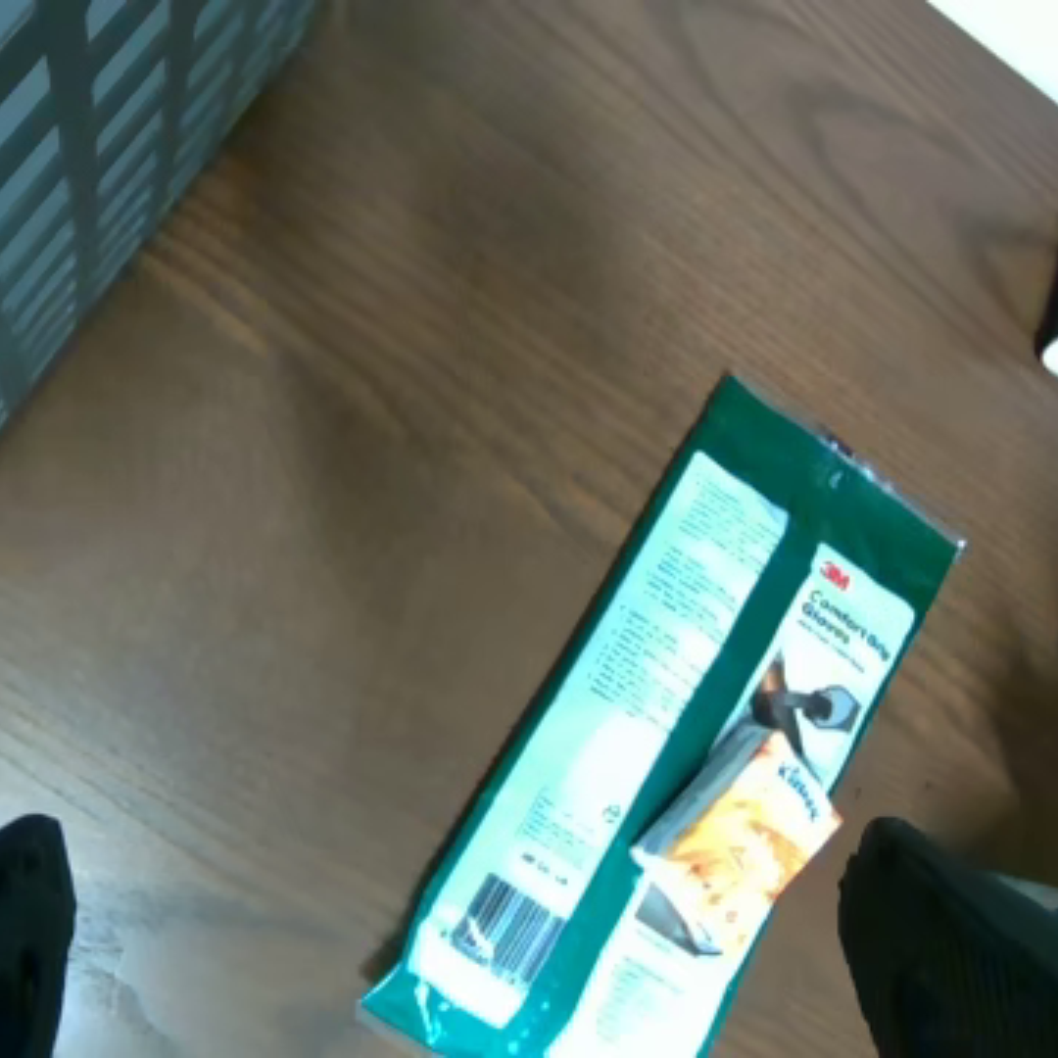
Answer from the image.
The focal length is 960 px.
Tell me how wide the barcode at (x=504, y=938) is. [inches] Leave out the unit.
1.4
